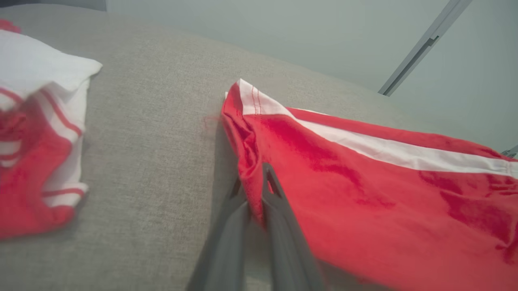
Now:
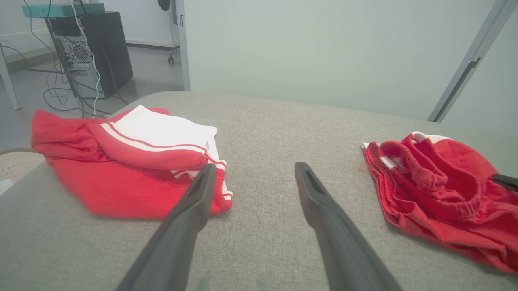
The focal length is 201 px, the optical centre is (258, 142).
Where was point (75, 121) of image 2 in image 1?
out of view
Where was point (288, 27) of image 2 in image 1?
out of view
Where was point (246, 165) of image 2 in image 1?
[137, 131]
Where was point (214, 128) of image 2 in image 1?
[96, 64]
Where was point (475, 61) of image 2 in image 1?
[433, 39]
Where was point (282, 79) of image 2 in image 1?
[232, 18]
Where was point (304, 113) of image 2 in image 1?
[251, 63]
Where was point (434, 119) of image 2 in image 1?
[381, 93]
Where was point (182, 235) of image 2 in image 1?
on the gripper
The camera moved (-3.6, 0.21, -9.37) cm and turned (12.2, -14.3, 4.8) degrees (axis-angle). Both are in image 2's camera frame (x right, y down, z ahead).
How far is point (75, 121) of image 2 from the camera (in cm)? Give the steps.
In image 1: out of view, so can't triangulate
Estimated depth ≈ 22.1 cm
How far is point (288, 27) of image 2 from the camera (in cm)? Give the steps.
In image 1: out of view, so can't triangulate
Estimated depth ≈ 64.7 cm
